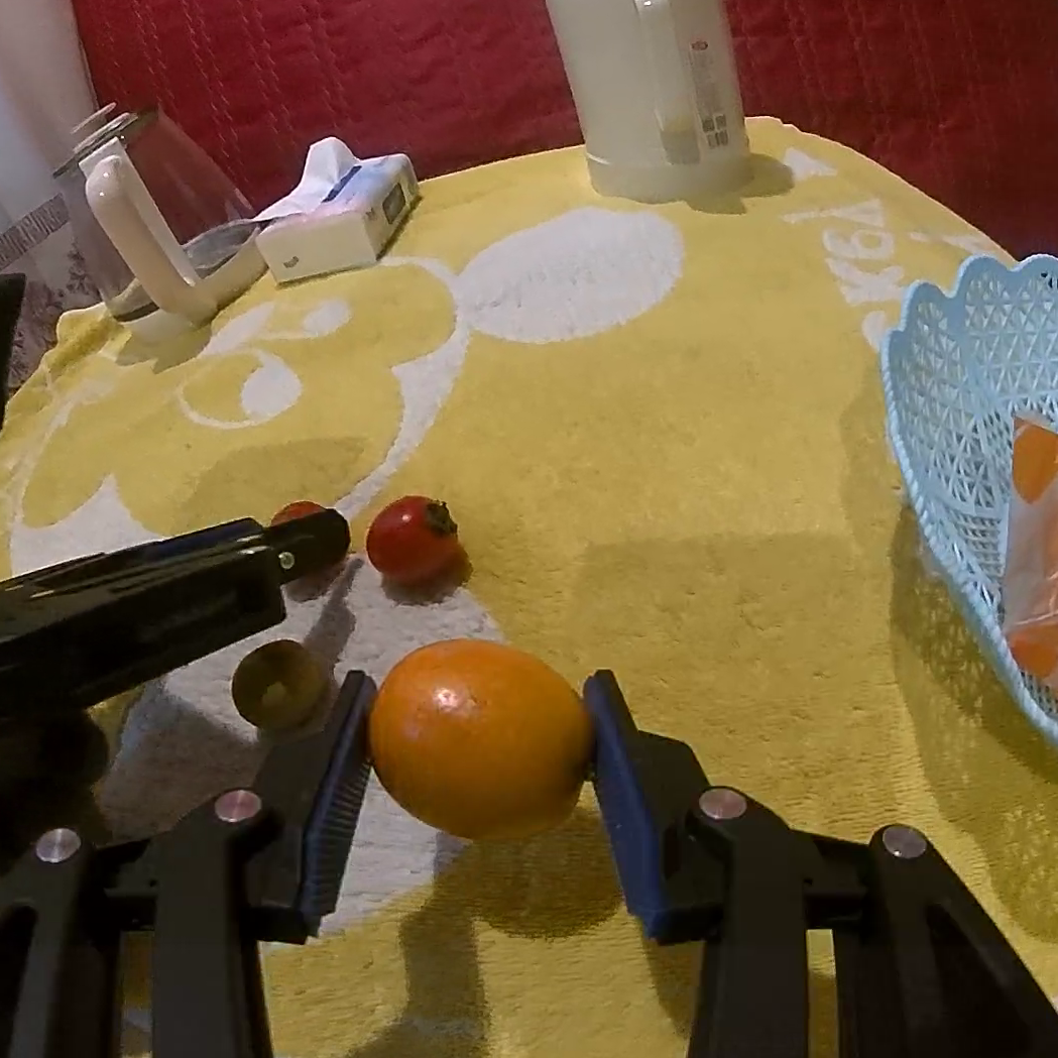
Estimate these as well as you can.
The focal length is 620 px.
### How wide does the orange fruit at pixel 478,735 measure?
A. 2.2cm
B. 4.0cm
B

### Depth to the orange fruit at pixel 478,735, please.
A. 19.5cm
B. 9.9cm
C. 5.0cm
B

